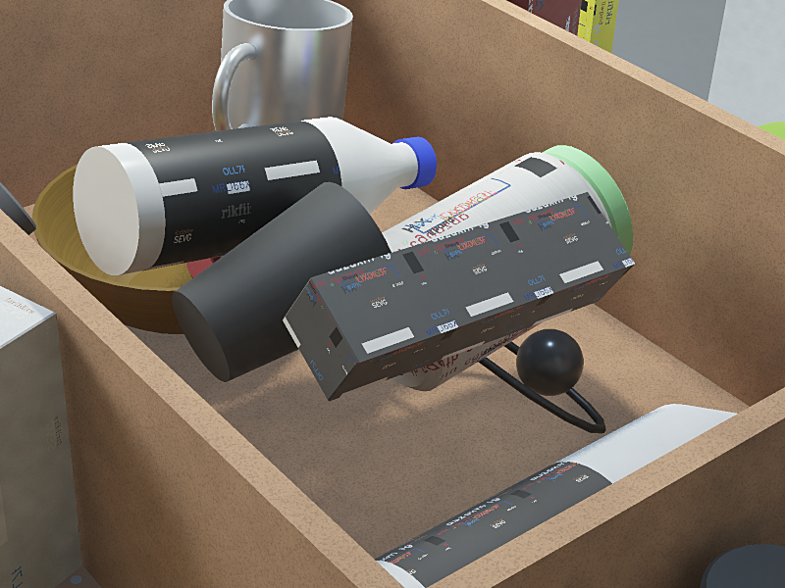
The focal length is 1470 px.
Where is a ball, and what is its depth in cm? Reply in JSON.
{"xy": [549, 362], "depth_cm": 85.1}
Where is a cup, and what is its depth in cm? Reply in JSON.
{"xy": [271, 279], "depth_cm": 72.1}
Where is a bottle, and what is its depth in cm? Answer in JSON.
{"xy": [227, 186], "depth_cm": 75.8}
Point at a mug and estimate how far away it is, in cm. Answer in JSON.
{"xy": [282, 62], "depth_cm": 93.0}
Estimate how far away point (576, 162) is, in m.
0.831
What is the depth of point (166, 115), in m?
1.085
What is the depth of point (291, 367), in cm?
90.3
